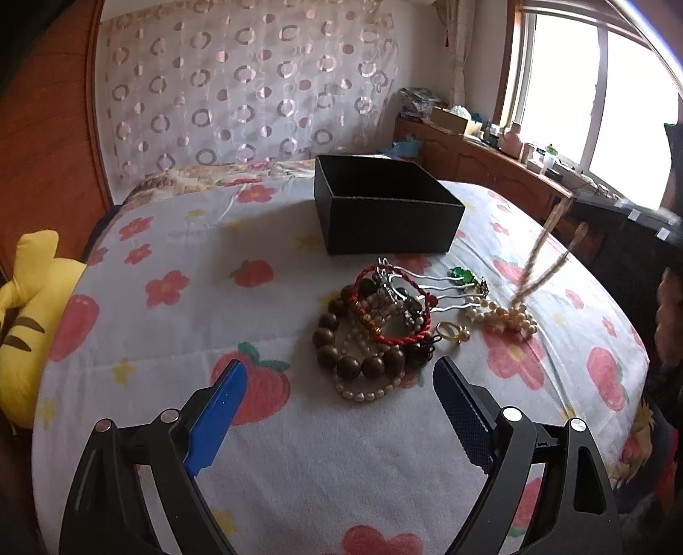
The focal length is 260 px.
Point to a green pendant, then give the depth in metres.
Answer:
[463,273], 0.225 metres

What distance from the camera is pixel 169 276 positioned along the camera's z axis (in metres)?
0.197

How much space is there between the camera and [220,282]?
197mm

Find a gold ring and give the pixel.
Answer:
(448,331)

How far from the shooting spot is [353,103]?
5.586 ft

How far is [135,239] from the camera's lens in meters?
0.234

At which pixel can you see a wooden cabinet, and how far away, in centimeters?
[491, 171], 126.5 centimeters

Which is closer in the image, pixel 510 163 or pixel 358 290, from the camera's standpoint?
pixel 358 290

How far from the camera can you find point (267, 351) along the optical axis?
0.157 meters

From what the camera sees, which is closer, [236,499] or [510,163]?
[236,499]

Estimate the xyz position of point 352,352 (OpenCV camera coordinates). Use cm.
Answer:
(0.7, 3.7, 15.5)

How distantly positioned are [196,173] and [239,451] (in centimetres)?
131.5

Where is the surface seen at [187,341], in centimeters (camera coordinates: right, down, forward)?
(-10.4, 3.5, 15.4)

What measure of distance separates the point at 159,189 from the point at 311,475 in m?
1.218

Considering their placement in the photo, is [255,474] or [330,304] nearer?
[255,474]

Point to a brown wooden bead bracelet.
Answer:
[354,363]

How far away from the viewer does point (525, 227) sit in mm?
350

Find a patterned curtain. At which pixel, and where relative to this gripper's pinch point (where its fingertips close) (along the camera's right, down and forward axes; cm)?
[239, 90], offset (-72.5, -146.5, 123.4)

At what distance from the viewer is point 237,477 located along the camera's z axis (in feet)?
0.324

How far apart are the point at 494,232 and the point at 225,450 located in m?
0.376

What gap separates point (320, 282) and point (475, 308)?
0.427 feet

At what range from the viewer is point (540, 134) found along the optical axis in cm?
123.5

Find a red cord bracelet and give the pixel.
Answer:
[399, 337]
